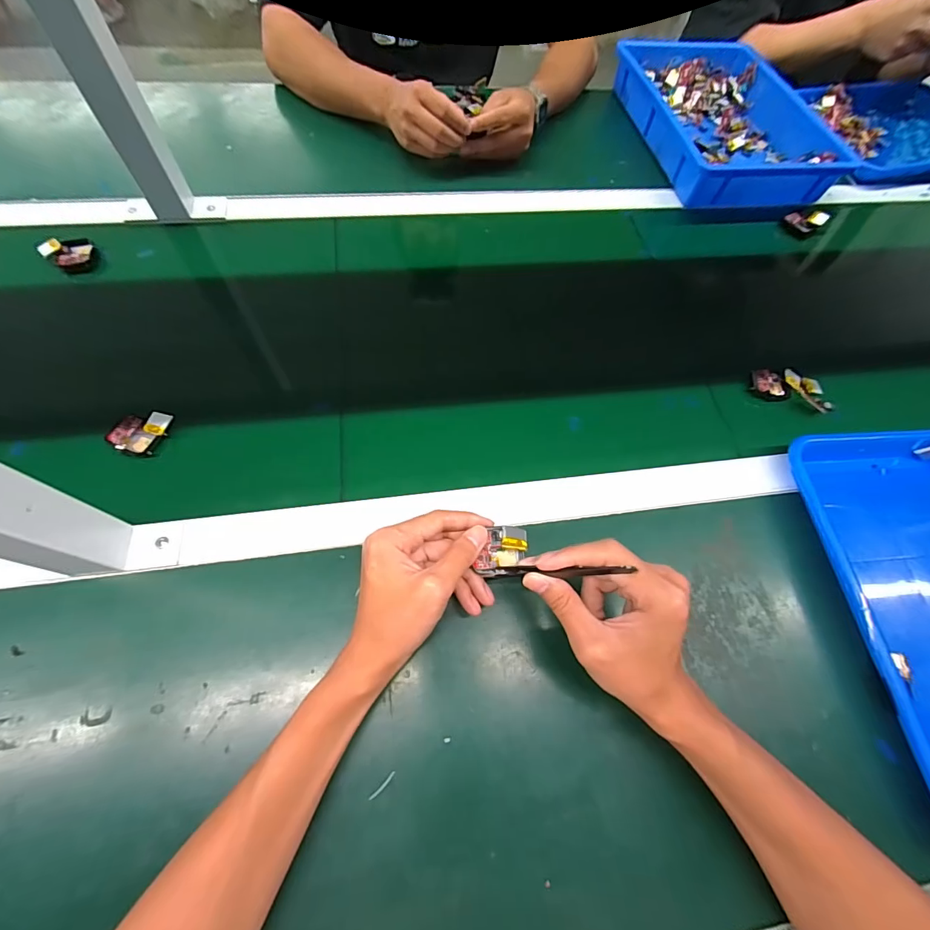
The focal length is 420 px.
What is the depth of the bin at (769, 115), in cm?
67.8
